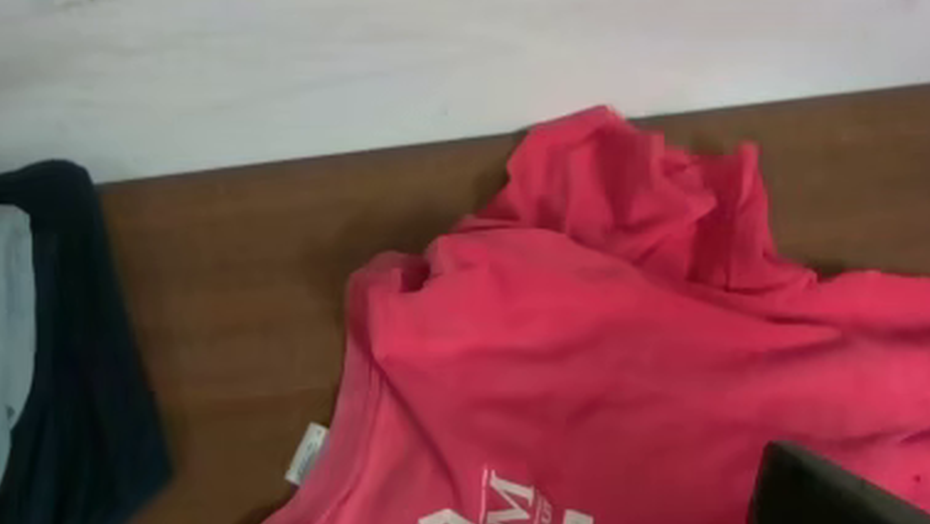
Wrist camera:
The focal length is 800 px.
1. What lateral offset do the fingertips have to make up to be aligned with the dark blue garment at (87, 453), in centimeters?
left: 15.1
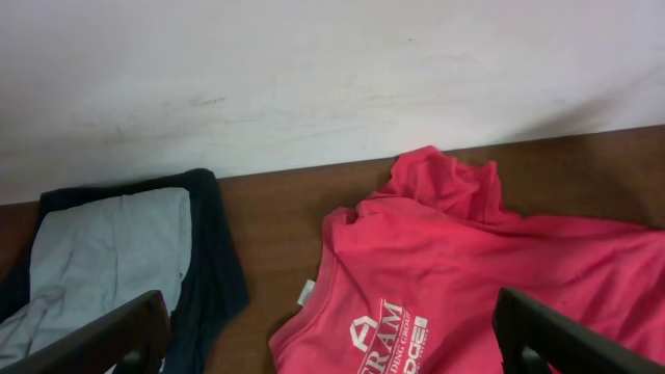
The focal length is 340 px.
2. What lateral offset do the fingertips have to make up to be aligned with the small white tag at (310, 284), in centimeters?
left: 3.0
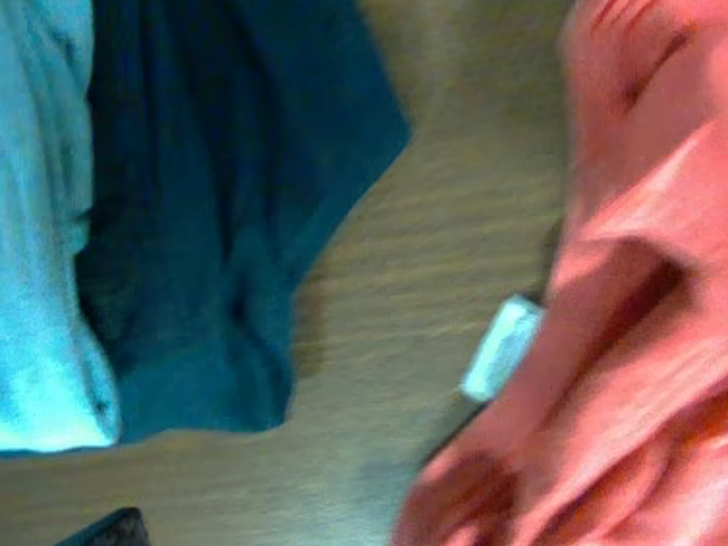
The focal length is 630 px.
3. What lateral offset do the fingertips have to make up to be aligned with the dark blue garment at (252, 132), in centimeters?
left: 5.7
